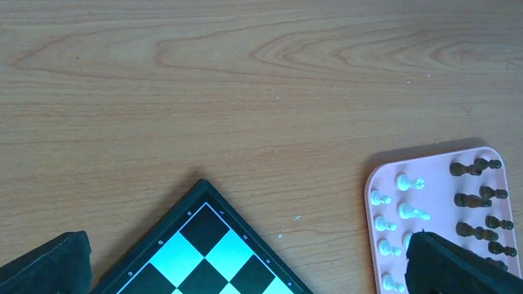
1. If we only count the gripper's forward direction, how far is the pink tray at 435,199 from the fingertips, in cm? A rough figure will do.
26 centimeters
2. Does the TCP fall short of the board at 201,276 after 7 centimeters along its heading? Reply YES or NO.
YES
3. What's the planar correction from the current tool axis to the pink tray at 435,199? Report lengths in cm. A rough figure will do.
right 22 centimeters, down 18 centimeters
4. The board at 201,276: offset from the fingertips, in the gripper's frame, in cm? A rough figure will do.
left 4 centimeters, down 16 centimeters, forward 13 centimeters
